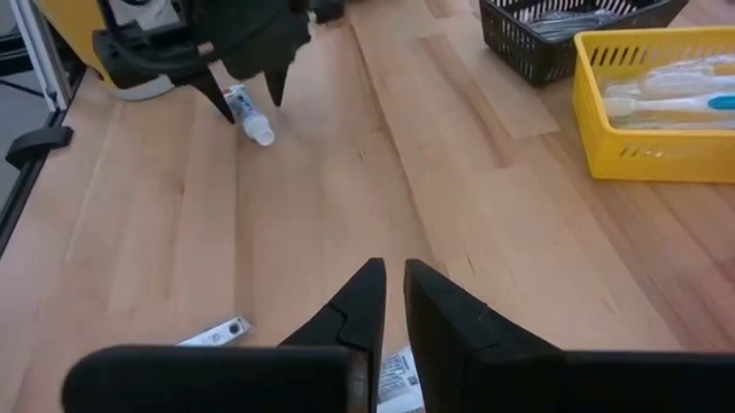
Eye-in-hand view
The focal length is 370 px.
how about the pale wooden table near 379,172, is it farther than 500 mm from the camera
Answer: No
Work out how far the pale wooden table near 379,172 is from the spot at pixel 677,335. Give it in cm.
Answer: 21.1 cm
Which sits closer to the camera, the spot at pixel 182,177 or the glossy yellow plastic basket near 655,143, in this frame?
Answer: The glossy yellow plastic basket near 655,143
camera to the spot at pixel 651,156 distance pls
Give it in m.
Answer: 0.235 m
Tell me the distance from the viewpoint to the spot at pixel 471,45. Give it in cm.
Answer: 38.5 cm
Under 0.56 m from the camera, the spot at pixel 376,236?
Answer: Yes
